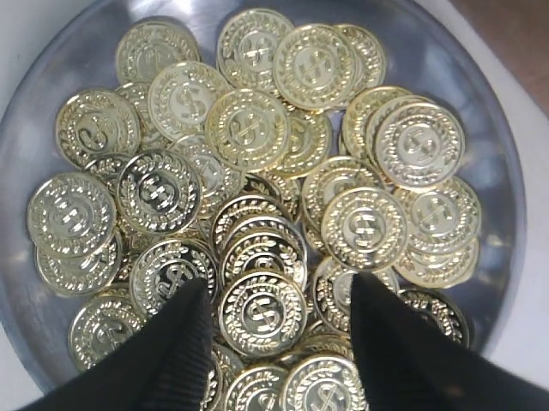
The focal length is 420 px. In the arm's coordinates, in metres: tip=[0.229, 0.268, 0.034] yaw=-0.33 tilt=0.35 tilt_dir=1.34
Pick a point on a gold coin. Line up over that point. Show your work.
Gold coin: pixel (315, 57)
Where the gripper would land: (279, 275)
Gap right in the picture ~ 0.013 m
Gap up in the picture ~ 0.086 m
Picture right, in the arm's axes = (cos(yaw), sin(yaw)) = (cos(-0.33), sin(-0.33)) = (0.946, -0.324)
Picture up, in the arm's axes = (-sin(yaw), cos(yaw)) = (0.324, 0.946)
Move = gap right * picture right + gap up * picture up = 0.013 * (0.946, -0.324) + 0.086 * (0.324, 0.946) = (0.040, 0.077) m
Target = tip + move = (0.229, 0.268) + (0.040, 0.077) = (0.269, 0.345) m
Length of the move = sqrt(0.040**2 + 0.077**2) = 0.087 m
Lined up before the move (within 0.02 m)? 0.087 >= 0.02, so no
